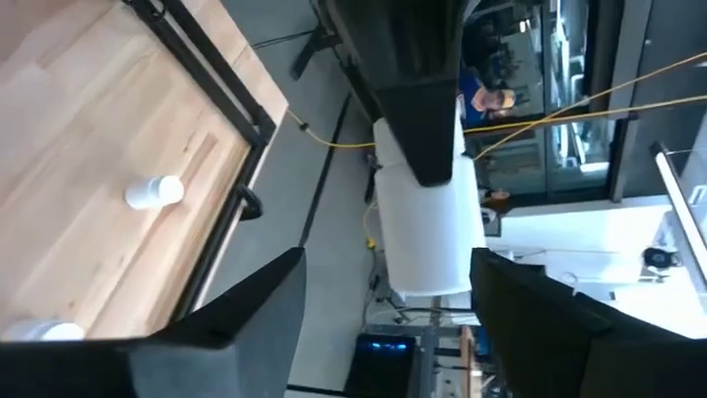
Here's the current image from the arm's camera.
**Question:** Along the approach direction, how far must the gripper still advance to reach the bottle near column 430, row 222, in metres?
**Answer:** Estimated 0.028 metres.

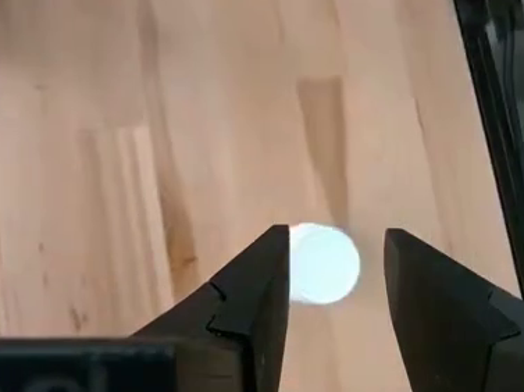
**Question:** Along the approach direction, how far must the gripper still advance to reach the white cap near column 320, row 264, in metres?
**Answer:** Estimated 0.097 metres.

